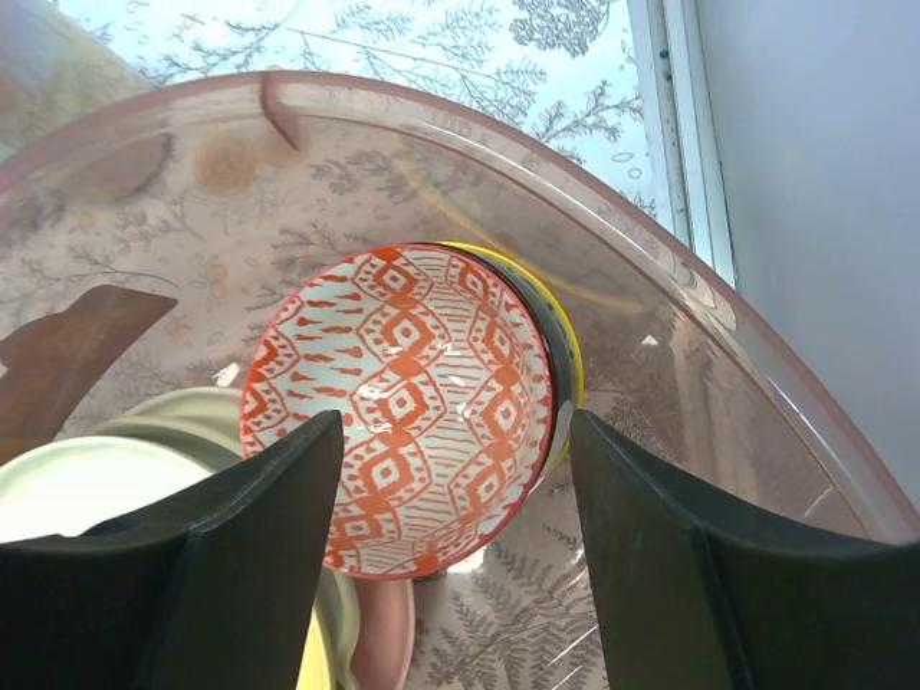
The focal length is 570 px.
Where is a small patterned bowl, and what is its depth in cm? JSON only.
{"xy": [407, 338], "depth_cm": 21.5}
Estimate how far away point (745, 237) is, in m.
0.322
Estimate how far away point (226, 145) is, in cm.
18.4
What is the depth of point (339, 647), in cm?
23.0
